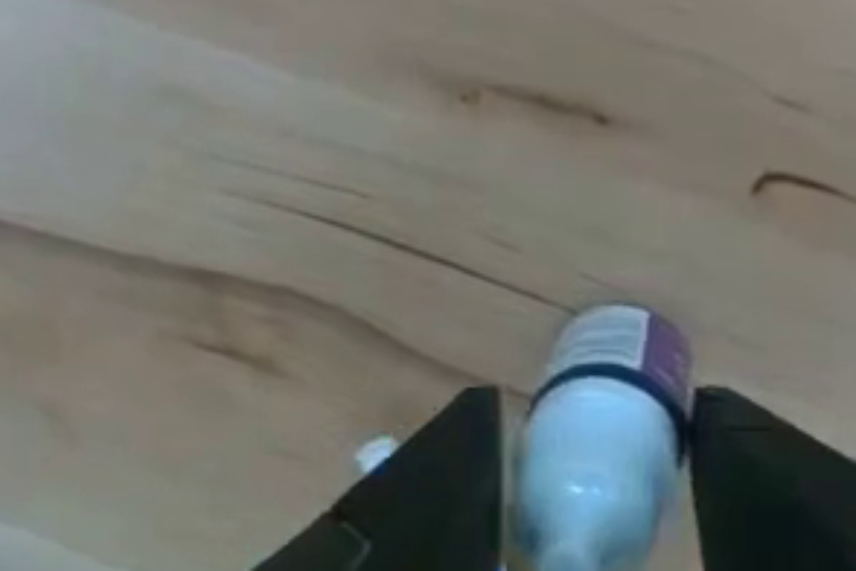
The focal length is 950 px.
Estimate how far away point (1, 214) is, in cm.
13.7
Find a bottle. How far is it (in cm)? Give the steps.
Location: (604, 429)
Edge pixels: (521, 436), (677, 474)
Size in pixels = sqrt((677 - 521)**2 + (474 - 436)**2) = 161 px
Actual size ~ 1.7 cm
Depth = focal length * actual size / size in pixels = 950 * 1.7 / 161 = 10.0 cm
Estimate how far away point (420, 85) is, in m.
0.122
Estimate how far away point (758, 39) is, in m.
0.114
